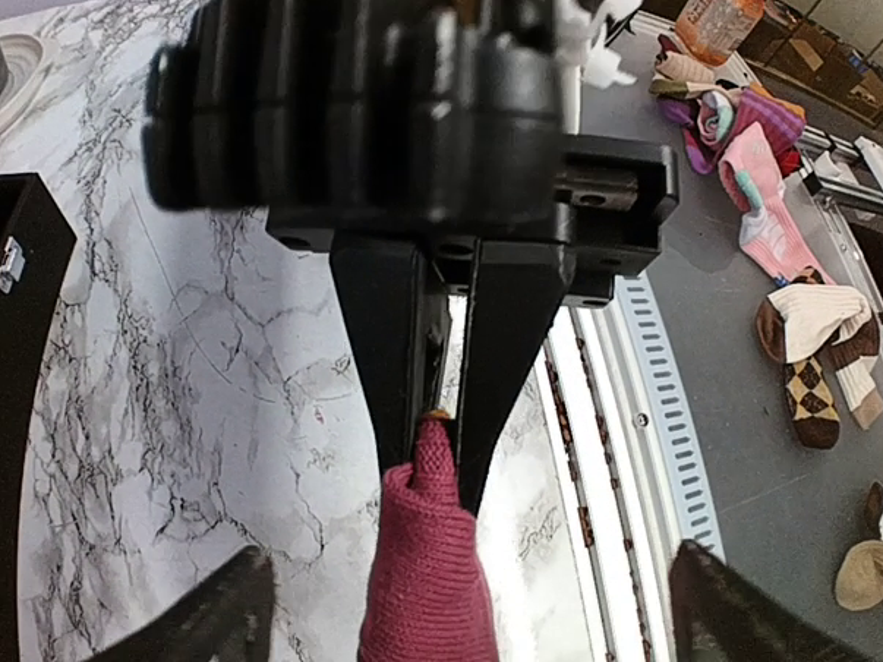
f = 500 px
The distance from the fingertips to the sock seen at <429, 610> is 1.2 cm.
